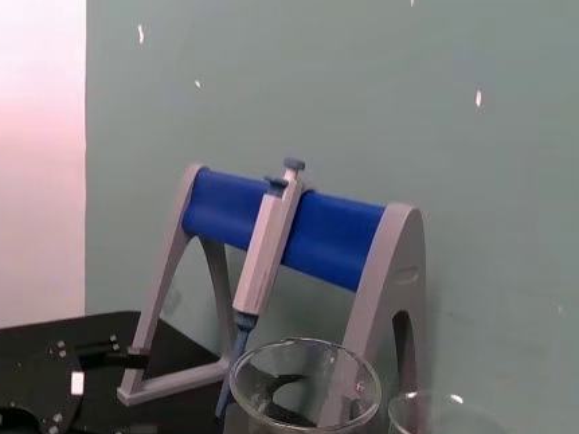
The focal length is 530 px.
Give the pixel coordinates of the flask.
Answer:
(300, 422)

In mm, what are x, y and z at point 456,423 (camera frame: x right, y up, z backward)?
(135, -168, -419)

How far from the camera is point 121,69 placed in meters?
0.935

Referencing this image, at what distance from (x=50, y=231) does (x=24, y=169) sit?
131mm

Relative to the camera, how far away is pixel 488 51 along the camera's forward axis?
43.5 cm

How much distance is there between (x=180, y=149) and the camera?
0.800m

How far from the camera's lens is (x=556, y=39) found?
397 millimetres

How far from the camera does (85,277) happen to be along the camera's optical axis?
1.110m

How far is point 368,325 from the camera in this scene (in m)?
0.382

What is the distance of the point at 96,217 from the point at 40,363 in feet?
2.351

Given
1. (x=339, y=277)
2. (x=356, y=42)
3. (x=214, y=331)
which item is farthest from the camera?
(x=214, y=331)

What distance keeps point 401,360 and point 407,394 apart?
28mm

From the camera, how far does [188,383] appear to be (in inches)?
24.99

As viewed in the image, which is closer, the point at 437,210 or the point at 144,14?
the point at 437,210

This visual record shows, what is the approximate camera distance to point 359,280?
0.403 m

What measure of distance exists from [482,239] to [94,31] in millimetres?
864

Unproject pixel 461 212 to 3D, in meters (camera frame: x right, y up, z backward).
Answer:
(0.147, 0.003, -0.456)

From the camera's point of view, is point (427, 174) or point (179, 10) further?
point (179, 10)
